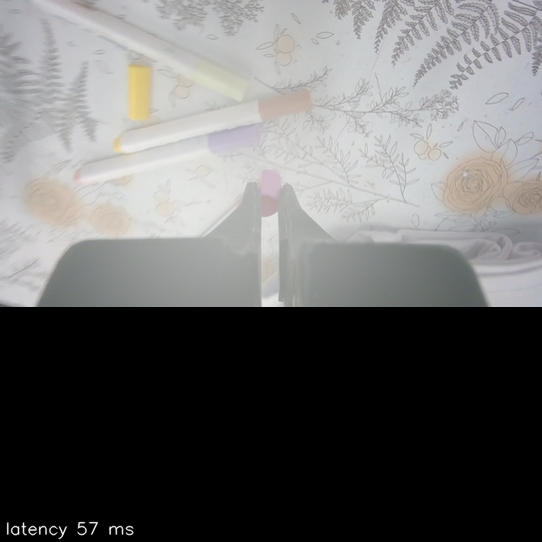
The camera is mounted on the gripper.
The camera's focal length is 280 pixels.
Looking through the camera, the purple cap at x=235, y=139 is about 16.4 cm away.
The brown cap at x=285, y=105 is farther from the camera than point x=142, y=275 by 12.6 cm.
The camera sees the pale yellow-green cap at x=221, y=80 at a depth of 15.2 cm.
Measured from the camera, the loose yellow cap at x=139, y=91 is 15.8 cm away.
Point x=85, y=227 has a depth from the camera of 20.1 cm.
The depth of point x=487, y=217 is 19.1 cm.
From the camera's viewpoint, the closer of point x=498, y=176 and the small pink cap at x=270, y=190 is the small pink cap at x=270, y=190.
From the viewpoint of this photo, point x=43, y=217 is 19.9 cm away.
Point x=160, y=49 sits 14.7 cm from the camera.
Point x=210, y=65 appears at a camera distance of 15.4 cm.
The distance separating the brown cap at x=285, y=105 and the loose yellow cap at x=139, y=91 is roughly 8.4 cm.
